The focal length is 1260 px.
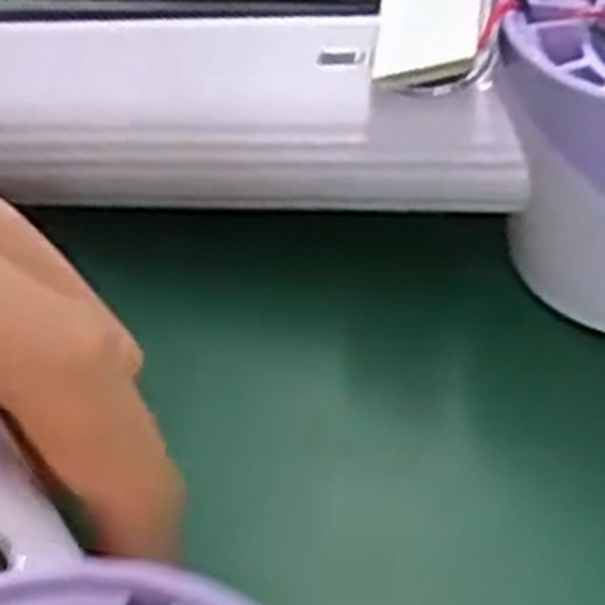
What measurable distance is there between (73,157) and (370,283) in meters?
0.066

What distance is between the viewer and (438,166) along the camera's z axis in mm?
237

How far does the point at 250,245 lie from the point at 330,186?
0.027 m

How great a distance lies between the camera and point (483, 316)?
26.1 cm

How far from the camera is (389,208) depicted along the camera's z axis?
249 millimetres

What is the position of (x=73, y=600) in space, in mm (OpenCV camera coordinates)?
(-27, 35, 145)

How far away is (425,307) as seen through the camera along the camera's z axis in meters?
0.263

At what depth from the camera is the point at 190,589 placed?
0.143 meters

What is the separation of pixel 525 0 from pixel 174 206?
0.079m

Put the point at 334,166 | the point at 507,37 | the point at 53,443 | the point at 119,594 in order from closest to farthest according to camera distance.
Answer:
the point at 119,594, the point at 53,443, the point at 507,37, the point at 334,166

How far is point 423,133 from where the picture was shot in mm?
234

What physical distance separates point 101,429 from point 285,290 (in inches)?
3.88

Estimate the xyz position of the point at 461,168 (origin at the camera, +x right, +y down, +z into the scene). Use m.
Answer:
(0.030, -0.025, 0.236)

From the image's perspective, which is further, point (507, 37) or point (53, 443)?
point (507, 37)

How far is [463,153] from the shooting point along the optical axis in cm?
23.4

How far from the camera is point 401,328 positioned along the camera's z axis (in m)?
0.266

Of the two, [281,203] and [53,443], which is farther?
[281,203]

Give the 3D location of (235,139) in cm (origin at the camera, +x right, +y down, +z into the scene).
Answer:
(-1.2, -3.0, 23.8)

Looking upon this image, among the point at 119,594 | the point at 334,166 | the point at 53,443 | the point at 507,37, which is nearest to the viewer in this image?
the point at 119,594

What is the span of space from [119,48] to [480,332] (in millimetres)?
97

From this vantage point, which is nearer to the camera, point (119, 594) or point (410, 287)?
point (119, 594)

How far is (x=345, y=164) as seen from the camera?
24.1 centimetres
